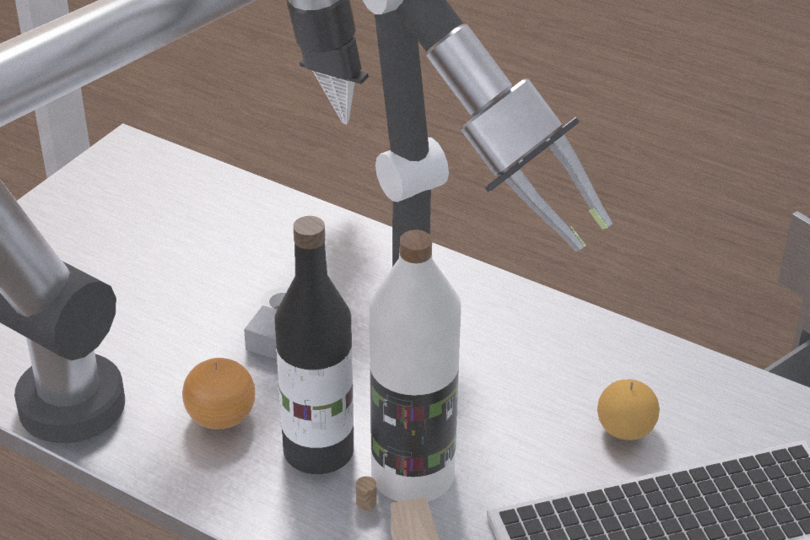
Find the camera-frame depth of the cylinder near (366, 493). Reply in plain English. It's 5.0 ft away.
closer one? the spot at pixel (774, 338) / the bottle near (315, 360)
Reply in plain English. The bottle near (315, 360) is closer.
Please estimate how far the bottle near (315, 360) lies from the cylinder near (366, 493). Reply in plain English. Best guess: 0.5 ft.
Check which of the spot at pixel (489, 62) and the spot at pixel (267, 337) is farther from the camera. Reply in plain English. Looks like the spot at pixel (267, 337).
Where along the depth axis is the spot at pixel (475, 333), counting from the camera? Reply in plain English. It's roughly 5.8 ft from the lens.
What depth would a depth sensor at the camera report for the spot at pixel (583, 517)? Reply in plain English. 5.0 ft, roughly.
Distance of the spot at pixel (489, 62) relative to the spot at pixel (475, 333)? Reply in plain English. Estimated: 1.5 ft.
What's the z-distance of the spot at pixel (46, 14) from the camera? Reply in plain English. Looks like 8.6 ft.
